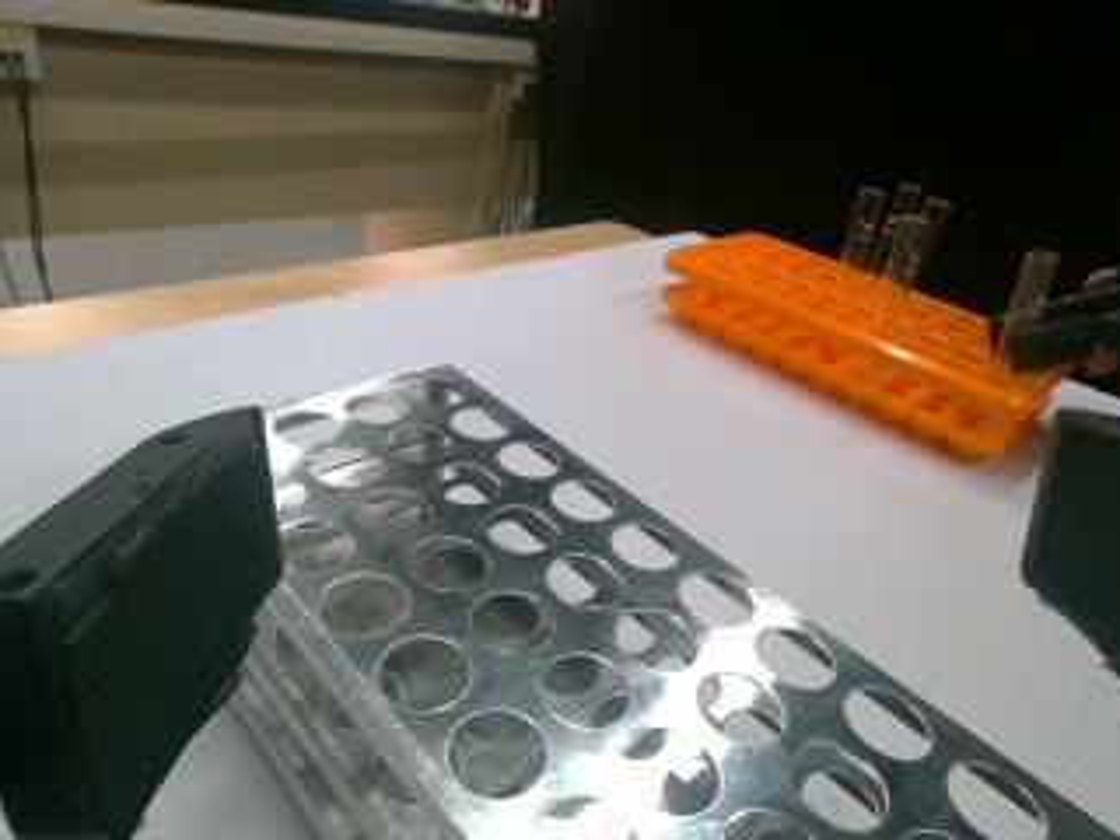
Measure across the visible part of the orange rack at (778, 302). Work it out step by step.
Actual size: about 23.9 cm
Edges: (683, 249), (1031, 415)
Apparent size = sqrt((1031 - 683)^2 + (415 - 249)^2) = 386 px
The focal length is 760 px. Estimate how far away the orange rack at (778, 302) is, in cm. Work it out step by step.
Depth = focal length * actual size / apparent size = 760 * 23.9 / 386 = 47.1 cm
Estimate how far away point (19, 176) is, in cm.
126.4
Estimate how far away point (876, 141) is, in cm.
111.8
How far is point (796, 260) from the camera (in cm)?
54.7
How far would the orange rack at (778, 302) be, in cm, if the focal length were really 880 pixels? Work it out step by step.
Depth = focal length * actual size / apparent size = 880 * 23.9 / 386 = 54.5 cm
